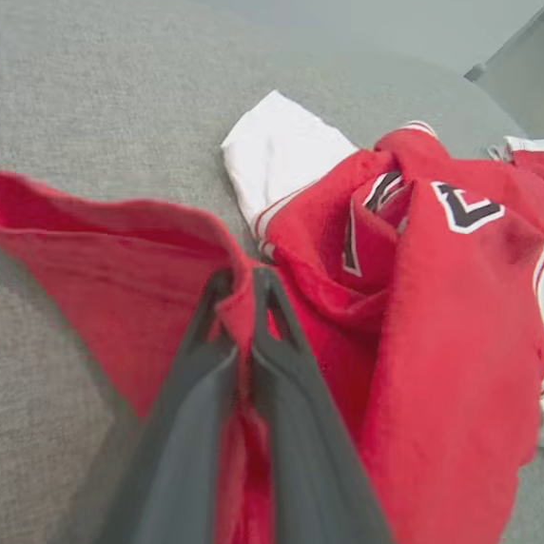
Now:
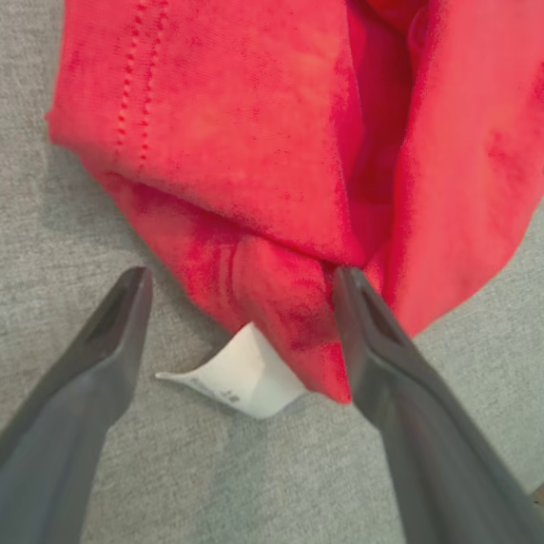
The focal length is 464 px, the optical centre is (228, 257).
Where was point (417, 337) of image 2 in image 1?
out of view
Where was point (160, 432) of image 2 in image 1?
out of view
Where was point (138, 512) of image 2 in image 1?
out of view
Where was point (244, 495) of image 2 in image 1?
out of view
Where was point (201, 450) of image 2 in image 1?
out of view
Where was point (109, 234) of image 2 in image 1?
out of view
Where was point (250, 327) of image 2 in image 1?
out of view
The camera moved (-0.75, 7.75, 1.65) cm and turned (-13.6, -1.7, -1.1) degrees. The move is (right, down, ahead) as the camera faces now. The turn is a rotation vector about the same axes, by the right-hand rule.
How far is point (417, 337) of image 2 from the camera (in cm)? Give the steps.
Match in image 1: out of view, so can't triangulate
Estimated depth: about 16.6 cm
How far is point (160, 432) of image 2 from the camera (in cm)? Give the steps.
Match in image 1: out of view, so can't triangulate
Estimated depth: about 11.8 cm
